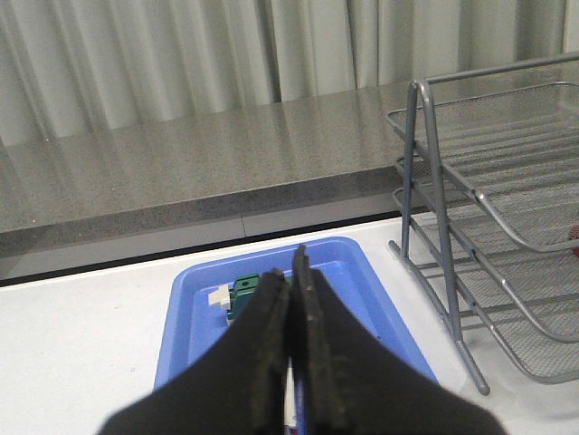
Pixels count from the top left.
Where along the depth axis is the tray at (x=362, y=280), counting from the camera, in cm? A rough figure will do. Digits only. 56
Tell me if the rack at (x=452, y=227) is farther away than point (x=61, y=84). no
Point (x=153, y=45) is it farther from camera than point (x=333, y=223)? yes
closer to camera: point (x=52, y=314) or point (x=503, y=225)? point (x=503, y=225)
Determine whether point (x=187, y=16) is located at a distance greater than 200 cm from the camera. no
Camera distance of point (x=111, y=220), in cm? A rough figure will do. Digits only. 70
